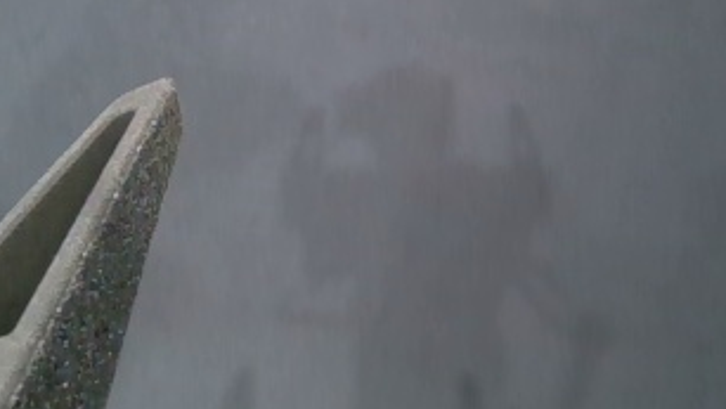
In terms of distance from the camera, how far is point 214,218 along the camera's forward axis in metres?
0.369

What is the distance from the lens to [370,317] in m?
0.362

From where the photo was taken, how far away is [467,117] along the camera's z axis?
394mm

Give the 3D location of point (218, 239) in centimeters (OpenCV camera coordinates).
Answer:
(-6.7, 1.6, 36.6)

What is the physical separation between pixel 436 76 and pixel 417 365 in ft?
0.482

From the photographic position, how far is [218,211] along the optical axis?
0.370 m

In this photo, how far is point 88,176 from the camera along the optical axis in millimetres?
104

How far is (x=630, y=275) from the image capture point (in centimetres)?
37.8

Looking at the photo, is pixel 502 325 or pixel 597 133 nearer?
pixel 502 325

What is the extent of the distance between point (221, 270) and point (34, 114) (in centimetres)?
12.0

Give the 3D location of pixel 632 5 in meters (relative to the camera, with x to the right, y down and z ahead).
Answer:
(0.153, -0.113, 0.421)

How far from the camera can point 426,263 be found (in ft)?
1.218

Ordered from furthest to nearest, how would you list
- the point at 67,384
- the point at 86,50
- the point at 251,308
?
1. the point at 86,50
2. the point at 251,308
3. the point at 67,384

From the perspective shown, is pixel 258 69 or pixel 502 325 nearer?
pixel 502 325

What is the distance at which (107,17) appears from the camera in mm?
393

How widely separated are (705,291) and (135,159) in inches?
13.41

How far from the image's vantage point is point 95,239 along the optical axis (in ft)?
0.308

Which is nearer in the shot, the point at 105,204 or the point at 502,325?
the point at 105,204

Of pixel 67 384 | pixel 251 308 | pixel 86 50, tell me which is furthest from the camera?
pixel 86 50

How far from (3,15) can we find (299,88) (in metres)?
0.154

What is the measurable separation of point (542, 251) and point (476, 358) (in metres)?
0.062

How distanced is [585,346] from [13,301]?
1.038 ft

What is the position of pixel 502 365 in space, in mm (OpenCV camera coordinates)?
(65, 74, 361)
